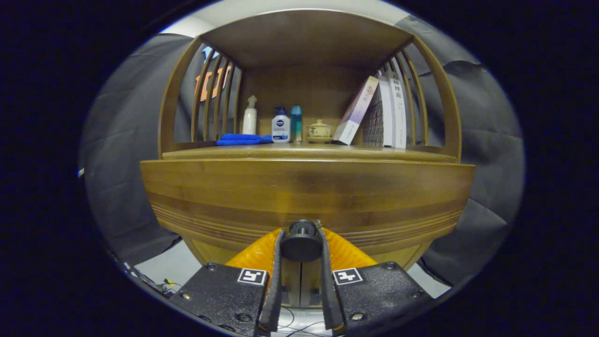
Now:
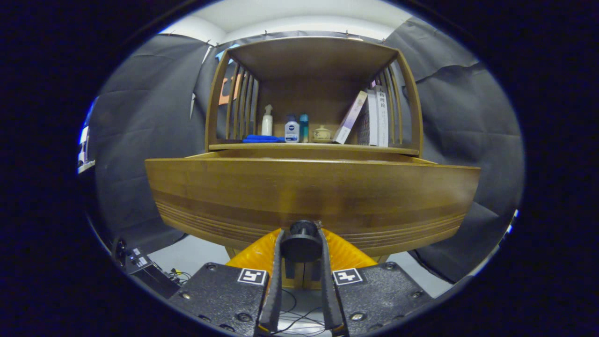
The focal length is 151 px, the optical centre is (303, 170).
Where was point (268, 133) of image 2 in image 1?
[251, 130]
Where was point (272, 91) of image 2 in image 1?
[257, 80]
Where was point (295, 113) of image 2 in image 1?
[285, 105]
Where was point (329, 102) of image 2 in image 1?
[327, 92]
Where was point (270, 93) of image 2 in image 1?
[254, 82]
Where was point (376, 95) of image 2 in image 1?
[389, 83]
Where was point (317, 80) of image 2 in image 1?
[313, 66]
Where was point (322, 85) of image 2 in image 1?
[318, 72]
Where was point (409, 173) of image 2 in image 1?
moved
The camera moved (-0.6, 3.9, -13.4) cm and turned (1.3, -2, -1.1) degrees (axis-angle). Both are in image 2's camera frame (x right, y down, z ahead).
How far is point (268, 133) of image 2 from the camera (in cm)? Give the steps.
Same point in image 1: (251, 130)
Lens distortion: too large to triangulate
Estimated depth ≈ 60.4 cm
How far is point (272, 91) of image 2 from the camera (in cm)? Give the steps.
Same point in image 1: (257, 80)
Lens distortion: too large to triangulate
Estimated depth ≈ 60.9 cm
